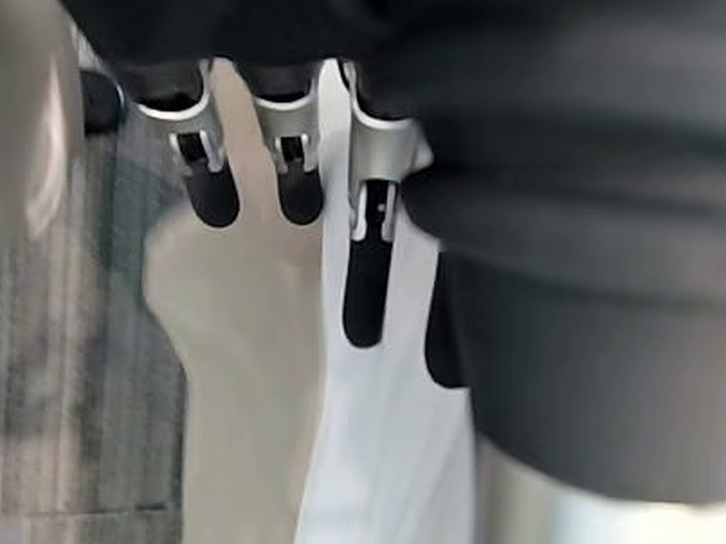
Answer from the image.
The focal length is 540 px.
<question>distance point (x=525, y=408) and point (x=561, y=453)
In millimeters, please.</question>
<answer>They're about 7 millimeters apart.</answer>
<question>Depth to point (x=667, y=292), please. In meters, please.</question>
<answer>Its depth is about 0.060 meters.</answer>
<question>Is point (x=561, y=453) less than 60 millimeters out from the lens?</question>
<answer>no</answer>
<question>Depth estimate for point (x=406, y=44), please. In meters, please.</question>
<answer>About 0.065 meters.</answer>
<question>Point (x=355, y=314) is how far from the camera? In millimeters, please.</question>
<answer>About 158 millimeters from the camera.</answer>
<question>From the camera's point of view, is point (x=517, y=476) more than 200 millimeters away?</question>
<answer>no</answer>
